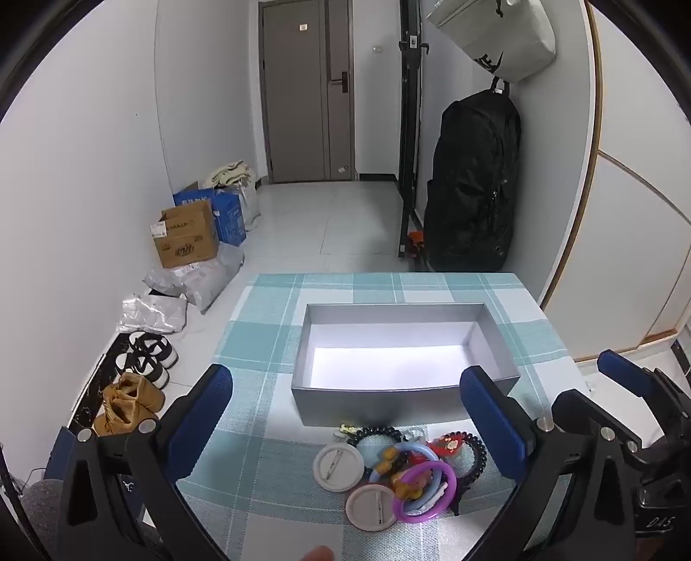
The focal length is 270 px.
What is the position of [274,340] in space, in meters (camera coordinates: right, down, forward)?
(-0.080, 0.052, 0.294)

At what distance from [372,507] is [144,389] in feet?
2.37

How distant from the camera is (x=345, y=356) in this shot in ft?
0.90

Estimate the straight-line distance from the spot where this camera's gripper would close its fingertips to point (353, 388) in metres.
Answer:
0.12

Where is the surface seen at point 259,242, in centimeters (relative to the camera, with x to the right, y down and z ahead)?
(-46.7, -28.4, 139.0)

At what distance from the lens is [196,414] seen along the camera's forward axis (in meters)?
0.07

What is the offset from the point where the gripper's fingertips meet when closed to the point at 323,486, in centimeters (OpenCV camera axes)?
(-1.6, 11.2, 3.4)

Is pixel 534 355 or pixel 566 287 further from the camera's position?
pixel 566 287

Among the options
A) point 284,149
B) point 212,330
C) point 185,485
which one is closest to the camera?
point 185,485

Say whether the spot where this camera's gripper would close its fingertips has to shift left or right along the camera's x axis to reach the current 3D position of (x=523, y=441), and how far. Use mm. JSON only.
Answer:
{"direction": "right", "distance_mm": 53}

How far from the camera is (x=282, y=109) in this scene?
193.6 cm

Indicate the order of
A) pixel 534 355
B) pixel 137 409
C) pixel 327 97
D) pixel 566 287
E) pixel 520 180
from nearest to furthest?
pixel 534 355 → pixel 566 287 → pixel 520 180 → pixel 137 409 → pixel 327 97

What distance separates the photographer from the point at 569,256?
1.163ft

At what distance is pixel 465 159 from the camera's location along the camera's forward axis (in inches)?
16.77

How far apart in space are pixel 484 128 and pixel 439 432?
48.9cm

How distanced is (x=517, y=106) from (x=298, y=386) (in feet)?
2.11

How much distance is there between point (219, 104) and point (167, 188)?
840 mm

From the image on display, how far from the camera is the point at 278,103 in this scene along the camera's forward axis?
6.217 feet

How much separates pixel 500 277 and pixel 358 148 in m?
2.21

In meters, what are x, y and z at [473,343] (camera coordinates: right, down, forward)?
(0.140, 0.053, 0.261)

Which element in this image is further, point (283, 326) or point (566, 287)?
point (566, 287)

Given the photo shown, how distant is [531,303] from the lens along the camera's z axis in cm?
32.8

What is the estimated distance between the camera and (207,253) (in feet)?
3.29

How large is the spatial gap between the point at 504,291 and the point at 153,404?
2.925ft

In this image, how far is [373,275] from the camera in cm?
39.7

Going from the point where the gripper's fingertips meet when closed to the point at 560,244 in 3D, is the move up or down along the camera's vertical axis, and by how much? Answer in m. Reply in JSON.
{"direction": "up", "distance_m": 0.123}
